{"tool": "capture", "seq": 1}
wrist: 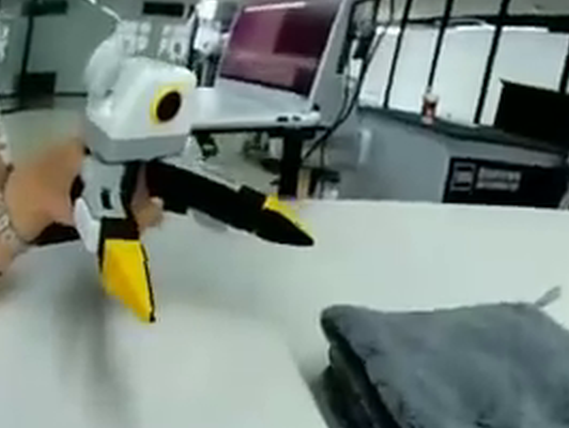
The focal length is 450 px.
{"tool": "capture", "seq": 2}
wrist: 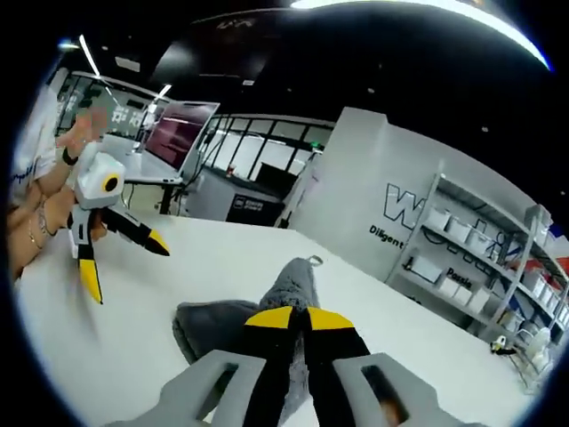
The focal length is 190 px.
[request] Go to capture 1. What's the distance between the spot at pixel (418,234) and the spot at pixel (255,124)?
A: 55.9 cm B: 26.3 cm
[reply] B
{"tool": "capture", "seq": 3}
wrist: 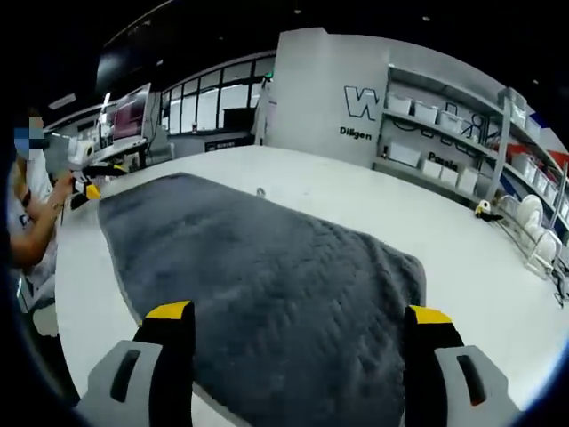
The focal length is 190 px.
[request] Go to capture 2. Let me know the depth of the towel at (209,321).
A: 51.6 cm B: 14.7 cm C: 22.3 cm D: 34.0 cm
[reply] C
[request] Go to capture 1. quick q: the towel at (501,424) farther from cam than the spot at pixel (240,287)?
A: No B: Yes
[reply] A
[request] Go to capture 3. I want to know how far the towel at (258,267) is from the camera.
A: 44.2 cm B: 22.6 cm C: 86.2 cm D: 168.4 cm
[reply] B
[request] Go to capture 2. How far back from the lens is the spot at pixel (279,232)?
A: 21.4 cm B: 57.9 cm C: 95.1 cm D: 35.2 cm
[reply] C
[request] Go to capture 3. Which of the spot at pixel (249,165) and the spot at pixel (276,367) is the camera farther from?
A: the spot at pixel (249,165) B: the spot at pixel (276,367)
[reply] A
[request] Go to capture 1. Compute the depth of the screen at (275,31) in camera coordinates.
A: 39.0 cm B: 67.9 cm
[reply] B
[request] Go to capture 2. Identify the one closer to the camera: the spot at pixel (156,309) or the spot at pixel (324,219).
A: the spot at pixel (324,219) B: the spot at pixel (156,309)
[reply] B
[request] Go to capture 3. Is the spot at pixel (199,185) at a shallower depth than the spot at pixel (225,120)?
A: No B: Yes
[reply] B
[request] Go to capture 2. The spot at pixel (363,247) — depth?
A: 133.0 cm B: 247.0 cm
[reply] B
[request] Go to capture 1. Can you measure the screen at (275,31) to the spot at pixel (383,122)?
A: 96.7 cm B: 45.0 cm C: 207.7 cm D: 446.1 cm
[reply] C
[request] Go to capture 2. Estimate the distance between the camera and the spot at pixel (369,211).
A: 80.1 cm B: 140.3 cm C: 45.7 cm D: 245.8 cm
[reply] D
